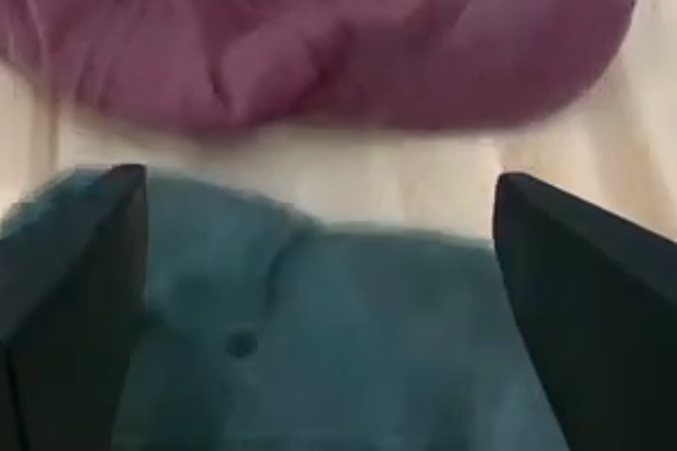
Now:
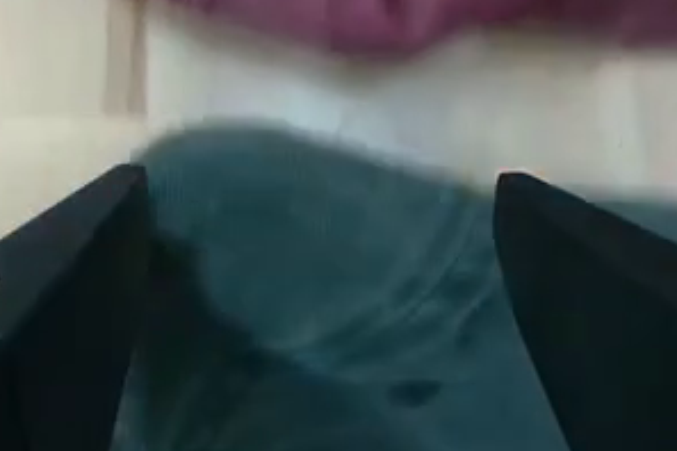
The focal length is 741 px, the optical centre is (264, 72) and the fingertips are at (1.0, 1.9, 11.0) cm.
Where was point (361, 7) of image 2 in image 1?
[201, 102]
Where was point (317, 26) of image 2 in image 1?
[174, 115]
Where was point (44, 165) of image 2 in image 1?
out of view
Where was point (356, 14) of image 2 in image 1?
[199, 107]
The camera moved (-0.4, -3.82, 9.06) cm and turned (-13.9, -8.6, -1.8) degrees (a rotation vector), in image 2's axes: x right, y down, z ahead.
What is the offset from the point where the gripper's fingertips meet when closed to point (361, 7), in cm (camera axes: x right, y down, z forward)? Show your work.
Match in image 1: (201, 102)
Lens distortion: small
With the camera's turn undone = (201, 102) rotated by (13.9, 8.6, 1.8) degrees = (315, -80)
Shift in y = -80 - 7 = -87 px
Pixels from centre = -80 - 72 = -152 px
Depth = (focal length * move down - pixels from centre * move ahead) / shift = (741 * (-3.82) - (-152) * 9.06) / (-87) = (-2830.62 - (-1377.12)) / (-87) = -1453.5 / (-87) = 16.7 cm
Right of the camera = (x - centre x) * depth / focal length = (361 - 264) * 16.7 / 741 = 2.2 cm
Down from the camera = (y - centre y) * depth / focal length = (7 - 72) * 16.7 / 741 = -1.5 cm
Offset = (right, down, depth) - fingertips = (2.2, -1.5, 16.7) - (1.0, 1.9, 11.0) = (1.2, -3.4, 5.7) cm
Would the fingertips close on that exact spot? no
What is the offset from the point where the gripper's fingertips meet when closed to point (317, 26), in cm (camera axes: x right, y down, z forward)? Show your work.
Match in image 1: (174, 115)
Lens distortion: small
With the camera's turn undone = (174, 115) rotated by (13.9, 8.6, 1.8) degrees = (287, -68)
Shift in y = -68 - 26 = -94 px
Pixels from centre = -68 - 72 = -140 px
Depth = (focal length * move down - pixels from centre * move ahead) / shift = (741 * (-3.82) - (-140) * 9.06) / (-94) = (-2830.62 - (-1268.4)) / (-94) = -1562.22 / (-94) = 16.6 cm
Right of the camera = (x - centre x) * depth / focal length = (317 - 264) * 16.6 / 741 = 1.2 cm
Down from the camera = (y - centre y) * depth / focal length = (26 - 72) * 16.6 / 741 = -1.0 cm
Offset = (right, down, depth) - fingertips = (1.2, -1.0, 16.6) - (1.0, 1.9, 11.0) = (0.2, -2.9, 5.6) cm
Would the fingertips close on that exact spot? no
